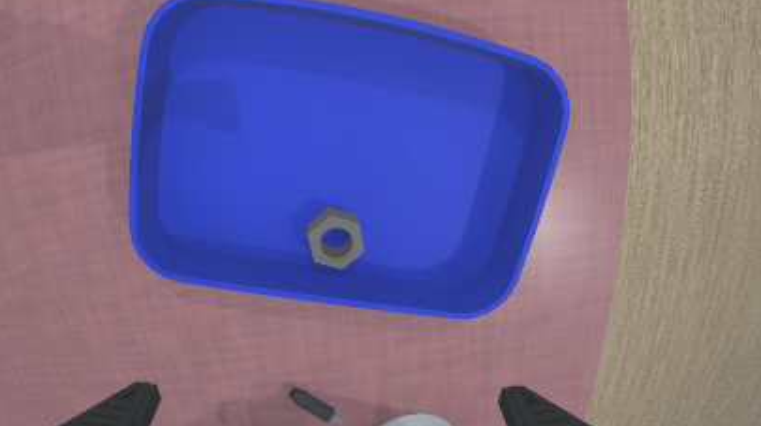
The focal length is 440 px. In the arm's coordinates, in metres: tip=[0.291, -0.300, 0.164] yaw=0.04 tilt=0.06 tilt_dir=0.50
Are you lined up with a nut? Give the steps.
Nut: pixel (341, 252)
Where the gripper would land: (321, 236)
Error right in the picture ≈ 0.011 m
Error up in the picture ≈ -0.011 m
Picture right, in the arm's axes = (cos(yaw), sin(yaw)) = (cos(0.04), sin(0.04)) = (0.999, 0.040)
Picture up, in the arm's axes = (-sin(yaw), cos(yaw)) = (-0.040, 0.999)
Move = error right × picture right + error up × picture up = 0.011 × (0.999, 0.040) + (-0.011) × (-0.040, 0.999) = (0.011, -0.011) m
Goal = tip + move = (0.291, -0.300) + (0.011, -0.011) = (0.302, -0.311) m
Distance to move = √(0.011² + (-0.011)²) = 0.016 m
Lined up (within 0.02 m)? 0.016 < 0.02, so yes
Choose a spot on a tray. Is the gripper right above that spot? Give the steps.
Tray: pixel (344, 141)
Where the gripper would land: (321, 236)
Error right in the picture ≈ 0.012 m
Error up in the picture ≈ 0.045 m
Picture right, in the arm's axes = (cos(yaw), sin(yaw)) = (cos(0.04), sin(0.04)) = (0.999, 0.040)
Picture up, in the arm's axes = (-sin(yaw), cos(yaw)) = (-0.040, 0.999)
Move = error right × picture right + error up × picture up = 0.012 × (0.999, 0.040) + 0.045 × (-0.040, 0.999) = (0.010, 0.045) m
Goal = tip + move = (0.291, -0.300) + (0.010, 0.045) = (0.301, -0.255) m
Distance to move = √(0.010² + 0.045²) = 0.046 m
Lined up (within 0.02 m)? 0.046 ≥ 0.02, so no
